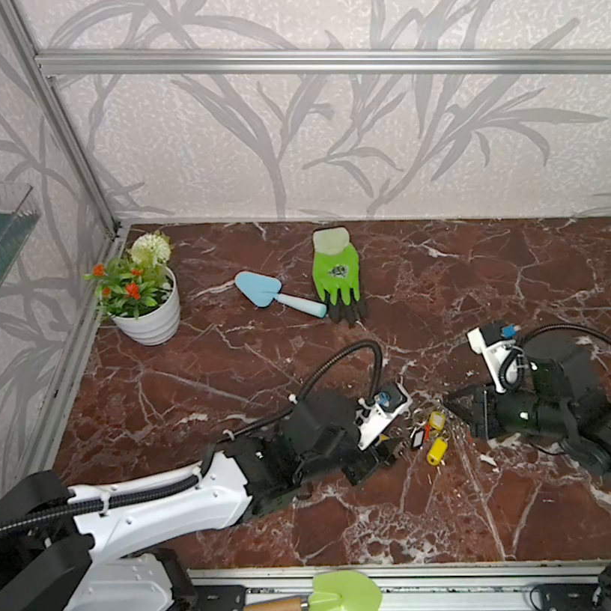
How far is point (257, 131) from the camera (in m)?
1.095
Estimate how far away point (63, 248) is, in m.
1.095
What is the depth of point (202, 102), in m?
1.043
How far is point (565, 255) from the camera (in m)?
1.185
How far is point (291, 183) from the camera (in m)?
1.200
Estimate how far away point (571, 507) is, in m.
0.849
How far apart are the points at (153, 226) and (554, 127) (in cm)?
87.8
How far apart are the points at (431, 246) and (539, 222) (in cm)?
25.9
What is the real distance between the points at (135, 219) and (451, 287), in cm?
72.6
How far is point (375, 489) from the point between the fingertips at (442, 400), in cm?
19.8
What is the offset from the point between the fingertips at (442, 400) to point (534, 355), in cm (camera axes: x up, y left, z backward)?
8.9, -7.7, 16.0
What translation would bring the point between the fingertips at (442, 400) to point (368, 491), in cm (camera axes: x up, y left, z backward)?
-16.0, 10.3, -7.7
